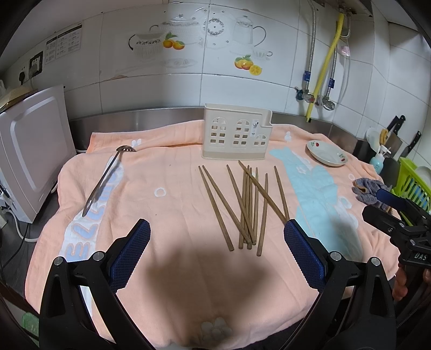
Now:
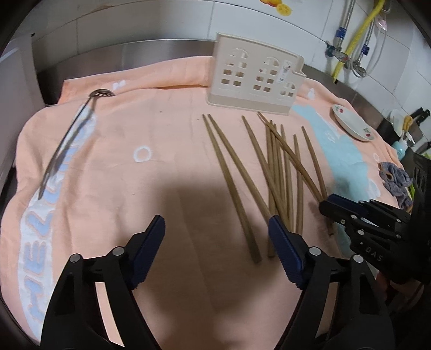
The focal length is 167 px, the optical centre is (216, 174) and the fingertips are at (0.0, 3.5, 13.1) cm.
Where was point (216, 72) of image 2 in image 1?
[206, 135]
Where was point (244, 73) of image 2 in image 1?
[225, 133]
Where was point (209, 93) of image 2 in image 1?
[203, 150]
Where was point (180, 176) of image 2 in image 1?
[185, 206]
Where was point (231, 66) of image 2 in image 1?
[215, 129]
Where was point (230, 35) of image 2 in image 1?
[212, 107]
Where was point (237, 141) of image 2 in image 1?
[222, 183]
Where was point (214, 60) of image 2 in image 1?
[204, 125]
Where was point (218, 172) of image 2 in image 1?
[209, 204]
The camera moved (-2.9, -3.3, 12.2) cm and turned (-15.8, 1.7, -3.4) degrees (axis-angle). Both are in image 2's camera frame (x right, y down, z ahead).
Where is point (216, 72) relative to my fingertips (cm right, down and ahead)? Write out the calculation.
Same point in image 1: (206, 135)
Lens distortion: too large to triangulate
Depth ≈ 25.3 cm
Right of the camera ≈ -0.1 cm
Down from the camera ≈ -17.9 cm
From the fingertips = (right, down, depth) - fingertips = (-0.1, -17.9, 25.3) - (0.0, 3.5, 13.1) = (-0.1, -21.4, 12.2) cm
Between the fingers? no
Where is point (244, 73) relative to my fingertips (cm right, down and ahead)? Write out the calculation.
Same point in image 1: (225, 133)
Lens distortion: too large to triangulate
Depth ≈ 25.3 cm
Right of the camera ≈ 4.8 cm
Down from the camera ≈ -18.0 cm
From the fingertips = (right, down, depth) - fingertips = (4.8, -18.0, 25.3) - (0.0, 3.5, 13.1) = (4.8, -21.5, 12.2) cm
Between the fingers? no
